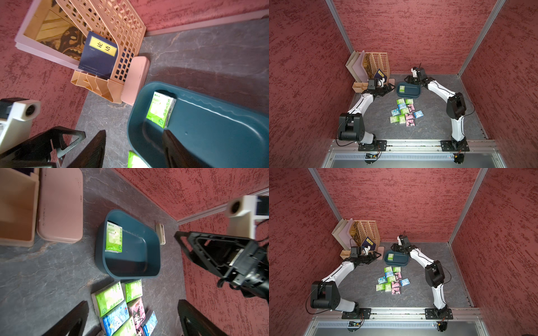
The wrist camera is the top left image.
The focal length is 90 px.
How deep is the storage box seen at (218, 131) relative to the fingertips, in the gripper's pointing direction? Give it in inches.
2.6 inches
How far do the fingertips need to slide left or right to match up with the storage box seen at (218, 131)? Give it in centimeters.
right by 17.0 centimeters
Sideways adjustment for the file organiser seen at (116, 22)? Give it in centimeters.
left by 5.5 centimeters
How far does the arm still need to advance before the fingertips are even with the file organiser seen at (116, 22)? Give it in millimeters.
291 millimeters
